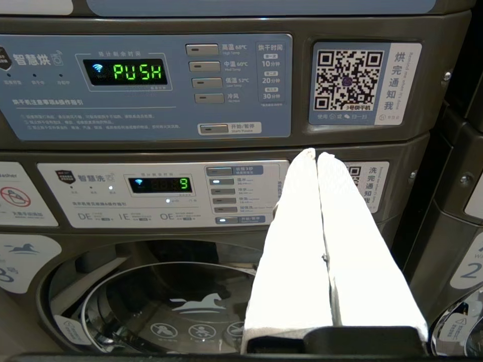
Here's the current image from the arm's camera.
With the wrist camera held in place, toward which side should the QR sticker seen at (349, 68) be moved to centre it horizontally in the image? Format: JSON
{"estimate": "left"}
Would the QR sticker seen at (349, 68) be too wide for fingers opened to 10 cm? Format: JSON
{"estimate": false}
